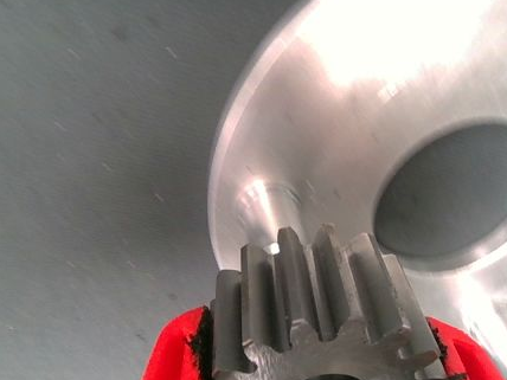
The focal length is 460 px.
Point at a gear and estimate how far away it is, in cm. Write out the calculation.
Position in the image: (327, 349)
Edge pixels: (214, 350), (431, 336)
Span in pixels = √((431 − 214)² + (350 − 336)²) = 217 px
Actual span ≈ 3.5 cm
Distance from the camera = focal length × actual span / span in pixels = 460 × 3.5 / 217 = 7.4 cm
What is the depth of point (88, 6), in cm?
9.1
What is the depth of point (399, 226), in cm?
13.5
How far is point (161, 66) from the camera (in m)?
0.10
